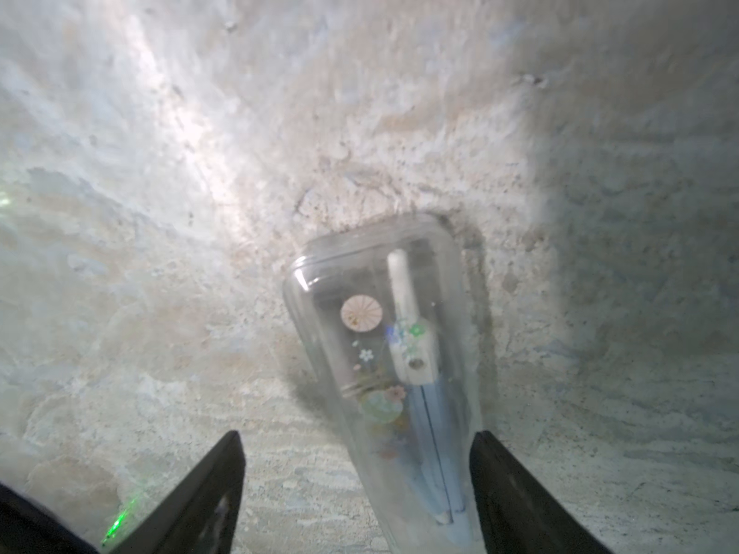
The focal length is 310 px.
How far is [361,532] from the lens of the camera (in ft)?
0.51

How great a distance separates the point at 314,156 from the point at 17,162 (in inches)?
3.15

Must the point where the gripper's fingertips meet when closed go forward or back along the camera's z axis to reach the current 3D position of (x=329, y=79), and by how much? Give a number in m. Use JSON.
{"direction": "back", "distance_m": 0.023}

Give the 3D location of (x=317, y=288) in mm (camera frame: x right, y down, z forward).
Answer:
(-15, 3, 90)

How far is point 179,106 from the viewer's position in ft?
0.24

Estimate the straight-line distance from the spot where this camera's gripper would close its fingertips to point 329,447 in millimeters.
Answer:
40

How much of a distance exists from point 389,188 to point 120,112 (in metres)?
0.07

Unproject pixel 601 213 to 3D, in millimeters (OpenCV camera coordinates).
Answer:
(63, -16, 90)

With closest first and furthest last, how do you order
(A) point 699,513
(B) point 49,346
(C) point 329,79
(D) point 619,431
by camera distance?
(C) point 329,79 < (B) point 49,346 < (D) point 619,431 < (A) point 699,513

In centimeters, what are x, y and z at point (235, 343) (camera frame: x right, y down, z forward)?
(-4.6, 2.1, 10.3)

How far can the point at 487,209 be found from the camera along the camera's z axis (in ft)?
0.29

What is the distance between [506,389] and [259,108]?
118mm

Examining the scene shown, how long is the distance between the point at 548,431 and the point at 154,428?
160 mm

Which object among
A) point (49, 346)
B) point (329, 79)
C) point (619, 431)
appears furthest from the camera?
point (619, 431)

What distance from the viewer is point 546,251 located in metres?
0.09

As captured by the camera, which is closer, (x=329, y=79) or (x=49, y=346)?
(x=329, y=79)

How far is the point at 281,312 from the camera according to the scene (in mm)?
97

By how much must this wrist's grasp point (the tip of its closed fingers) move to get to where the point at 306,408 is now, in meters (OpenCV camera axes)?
(-0.019, -0.002, 0.024)

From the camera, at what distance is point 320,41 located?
0.227 feet

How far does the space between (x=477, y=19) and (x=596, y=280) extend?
0.250 ft

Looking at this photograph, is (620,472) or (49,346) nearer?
(49,346)

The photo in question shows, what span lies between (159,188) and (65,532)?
199 millimetres

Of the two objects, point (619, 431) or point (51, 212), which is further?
point (619, 431)

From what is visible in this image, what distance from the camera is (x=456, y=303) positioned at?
0.320 ft

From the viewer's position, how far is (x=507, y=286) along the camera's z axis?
0.326ft

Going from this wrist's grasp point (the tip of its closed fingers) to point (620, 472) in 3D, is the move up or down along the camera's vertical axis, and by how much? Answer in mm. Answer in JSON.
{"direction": "down", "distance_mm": 28}

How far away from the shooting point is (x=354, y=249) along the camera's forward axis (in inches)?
3.41
